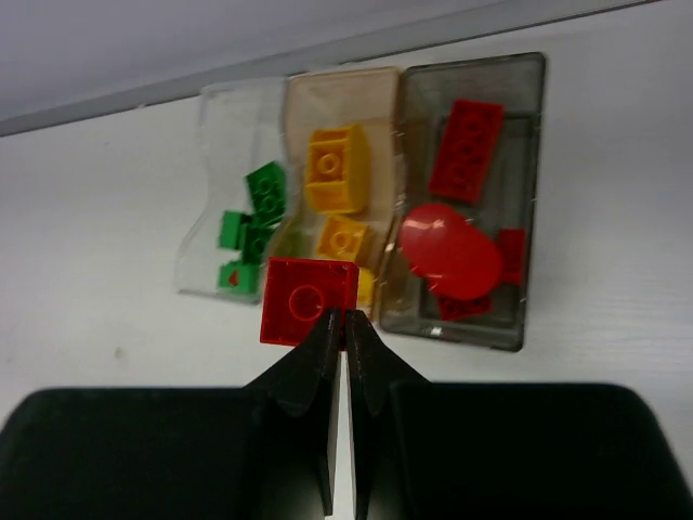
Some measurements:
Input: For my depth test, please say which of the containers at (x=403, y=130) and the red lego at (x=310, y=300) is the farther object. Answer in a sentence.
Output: I'd go with the containers.
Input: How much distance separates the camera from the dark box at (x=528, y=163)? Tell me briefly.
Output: 28 cm or so.
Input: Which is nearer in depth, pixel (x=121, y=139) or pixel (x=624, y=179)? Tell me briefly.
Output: Going with pixel (x=624, y=179).
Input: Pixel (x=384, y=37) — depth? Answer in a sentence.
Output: Pixel (x=384, y=37) sits about 34 cm away.
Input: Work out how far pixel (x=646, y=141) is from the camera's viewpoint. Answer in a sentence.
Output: The depth is 26 cm.
